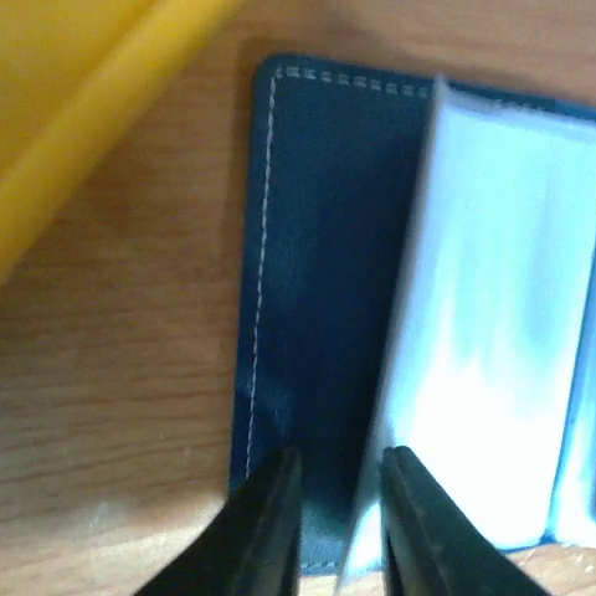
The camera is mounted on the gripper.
Does aligning the hand with the yellow bin at x=45, y=80 involve moving right?
a) No
b) Yes
Answer: a
Is it an upward or downward move in the gripper's image to point at the yellow bin at x=45, y=80?
a) up
b) down
Answer: a
